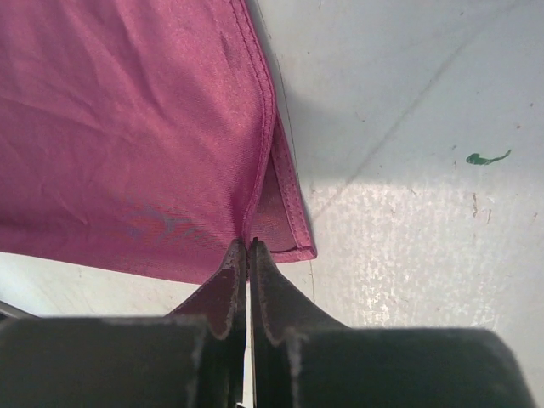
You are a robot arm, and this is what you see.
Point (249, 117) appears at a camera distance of 5.9 in.
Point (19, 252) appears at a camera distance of 12.6 in.
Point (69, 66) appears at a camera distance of 6.9 in.
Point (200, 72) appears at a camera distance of 5.8 in.
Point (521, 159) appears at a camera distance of 4.8 in.
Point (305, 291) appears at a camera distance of 7.8 in.
